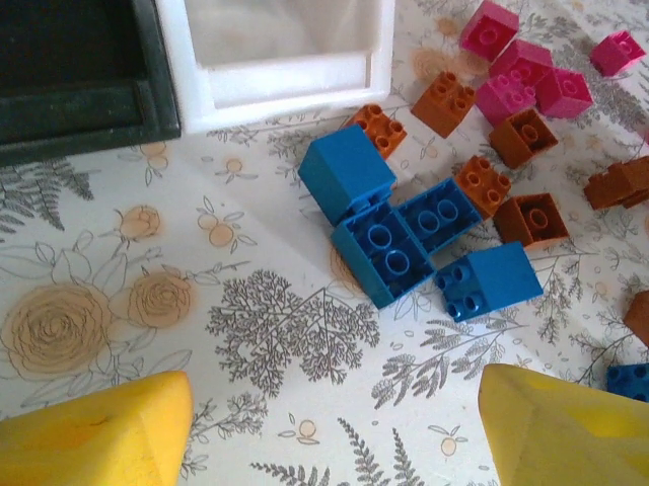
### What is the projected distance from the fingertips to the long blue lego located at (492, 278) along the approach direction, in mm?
105 mm

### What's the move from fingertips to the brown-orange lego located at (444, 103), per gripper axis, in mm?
75 mm right, 42 mm up, 206 mm forward

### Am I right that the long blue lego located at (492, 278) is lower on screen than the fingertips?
no

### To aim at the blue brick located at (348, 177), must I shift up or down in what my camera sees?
up

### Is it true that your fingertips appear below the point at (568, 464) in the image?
no

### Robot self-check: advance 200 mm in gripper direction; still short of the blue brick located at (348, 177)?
no

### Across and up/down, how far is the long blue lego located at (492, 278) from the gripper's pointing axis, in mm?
82 mm right, 33 mm down

